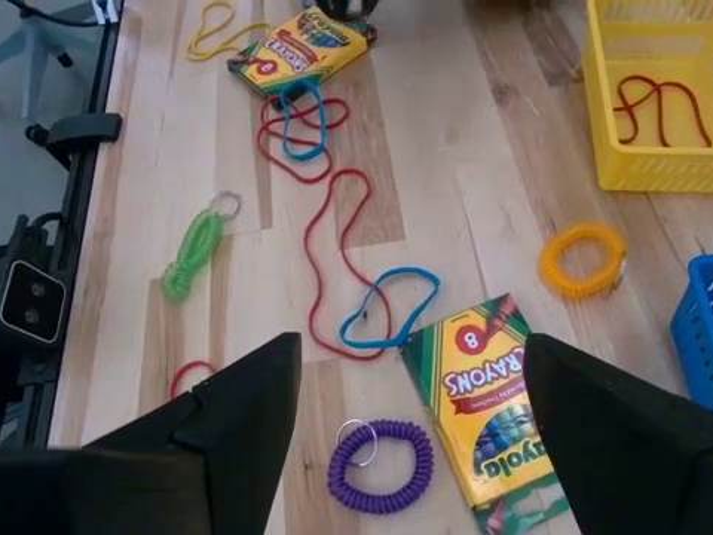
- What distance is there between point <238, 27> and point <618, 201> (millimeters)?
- About 362 millimeters, straight-line.
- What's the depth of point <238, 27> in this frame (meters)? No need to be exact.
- The camera is 0.45 meters from point <238, 27>.
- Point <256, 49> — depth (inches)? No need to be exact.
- It's 16 inches away.
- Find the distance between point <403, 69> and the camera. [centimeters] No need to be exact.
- Roughly 40 centimeters from the viewpoint.
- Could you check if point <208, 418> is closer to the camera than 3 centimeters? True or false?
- False
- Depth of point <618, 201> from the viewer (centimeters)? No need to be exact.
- Somewhere near 32 centimeters.
